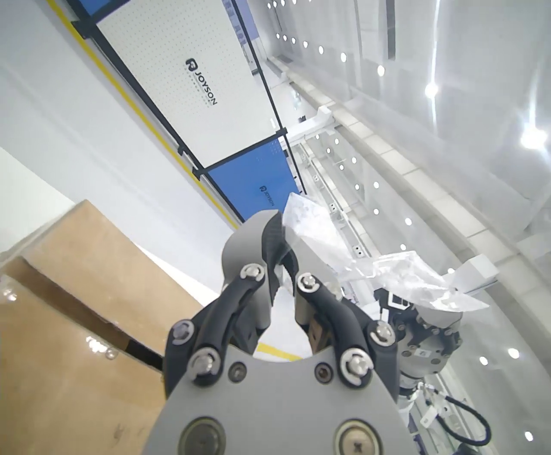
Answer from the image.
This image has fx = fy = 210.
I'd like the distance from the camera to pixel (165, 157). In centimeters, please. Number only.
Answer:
188.1
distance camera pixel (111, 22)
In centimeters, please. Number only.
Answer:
134.3
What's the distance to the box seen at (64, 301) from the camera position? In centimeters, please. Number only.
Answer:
14.1
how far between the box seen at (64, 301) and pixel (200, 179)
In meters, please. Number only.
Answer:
2.499
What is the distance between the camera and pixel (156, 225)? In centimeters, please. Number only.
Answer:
143.1
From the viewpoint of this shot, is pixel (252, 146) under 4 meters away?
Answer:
Yes.
